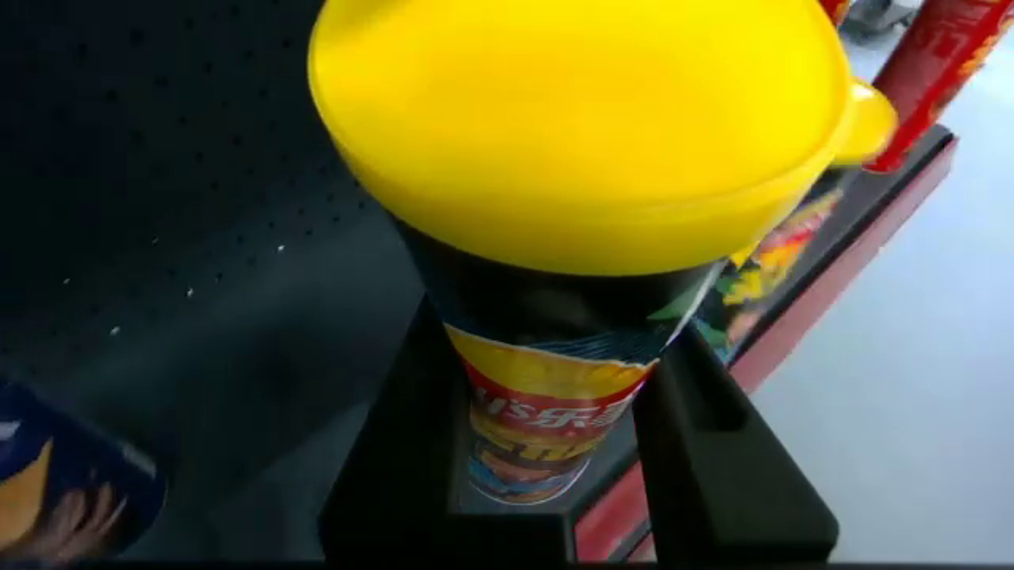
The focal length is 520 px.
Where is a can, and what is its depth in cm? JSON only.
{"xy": [959, 26], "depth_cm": 42.1}
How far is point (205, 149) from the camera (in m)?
0.333
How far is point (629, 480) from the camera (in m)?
0.303
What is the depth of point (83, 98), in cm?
27.7
